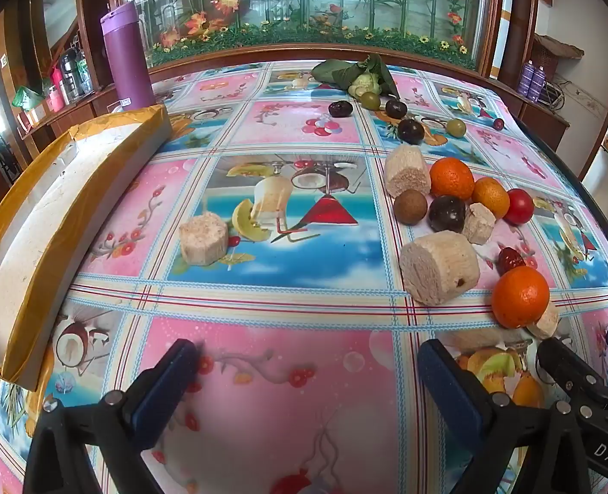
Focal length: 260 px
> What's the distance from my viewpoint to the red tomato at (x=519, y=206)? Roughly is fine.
About 15 centimeters
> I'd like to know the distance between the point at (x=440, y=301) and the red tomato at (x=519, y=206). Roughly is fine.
About 13 centimeters
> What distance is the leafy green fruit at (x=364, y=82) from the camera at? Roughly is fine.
About 29 centimeters
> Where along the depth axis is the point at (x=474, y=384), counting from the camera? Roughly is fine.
About 7 centimeters
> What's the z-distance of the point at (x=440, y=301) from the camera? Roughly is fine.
About 11 centimeters
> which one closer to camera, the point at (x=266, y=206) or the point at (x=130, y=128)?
The point at (x=266, y=206)
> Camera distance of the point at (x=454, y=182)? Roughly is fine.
About 16 centimeters
